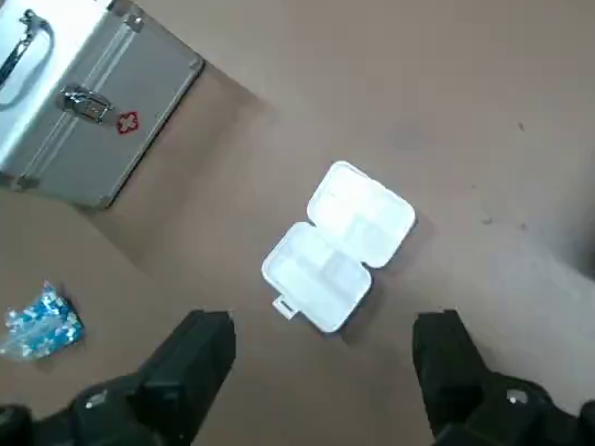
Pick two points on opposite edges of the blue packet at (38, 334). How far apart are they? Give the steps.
Physical size ≈ 7.2 cm
Opposite edges: (19, 310), (53, 353)
Size in pixels = √((53 - 19)² + (353 - 310)²) = 55 px
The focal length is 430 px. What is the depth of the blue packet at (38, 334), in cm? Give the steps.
Distance from the camera = focal length × physical size / size in pixels = 430 × 7.2 / 55 = 56.3 cm
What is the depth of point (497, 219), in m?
0.418
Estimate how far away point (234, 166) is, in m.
0.529
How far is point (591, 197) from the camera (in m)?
0.396
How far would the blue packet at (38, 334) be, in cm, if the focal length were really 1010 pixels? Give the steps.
Distance from the camera = focal length × physical size / size in pixels = 1010 × 7.2 / 55 = 132.2 cm
